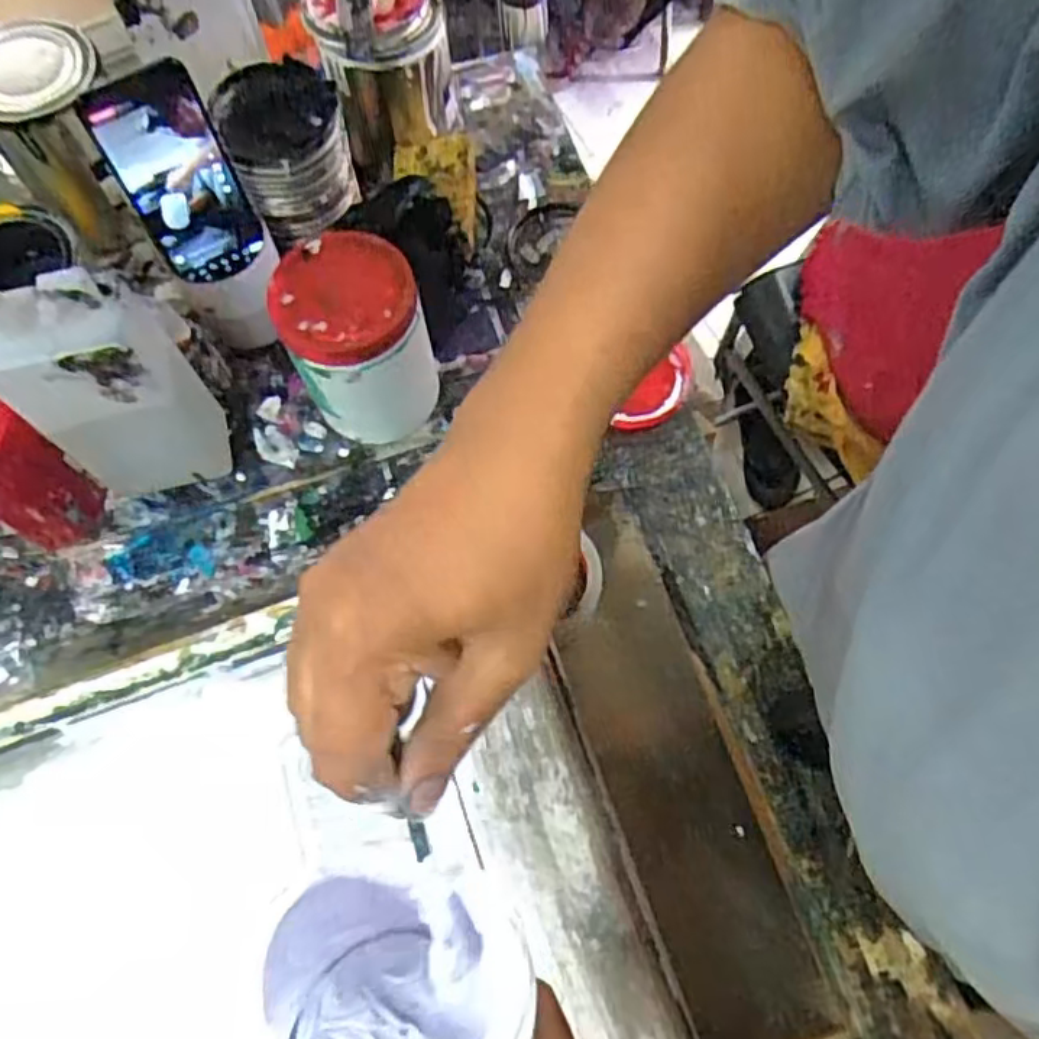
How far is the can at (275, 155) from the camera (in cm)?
67.1
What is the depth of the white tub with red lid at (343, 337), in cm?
63.6
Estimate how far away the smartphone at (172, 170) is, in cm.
60.0
